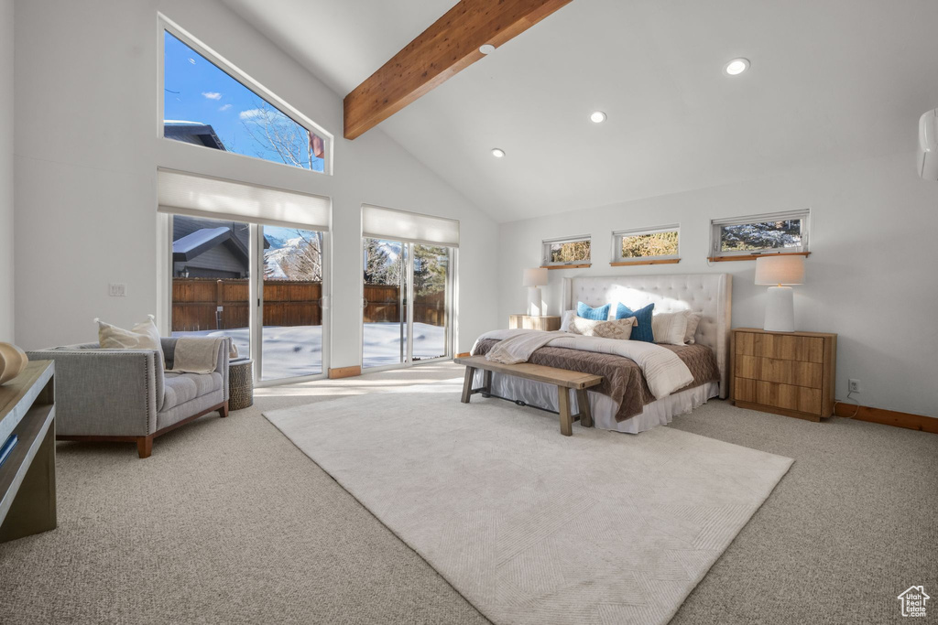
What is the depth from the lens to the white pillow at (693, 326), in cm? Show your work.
Edge pixels: (694, 312), (691, 344)
Real size parallel to the image plane ~ 34.0 cm
Size in pixels = sqrt((694 - 691)**2 + (344 - 312)**2) = 32 px
Focal length ~ 430 px
Depth = focal length * real size / size in pixels = 430 * 34.0 / 32 = 456.9 cm
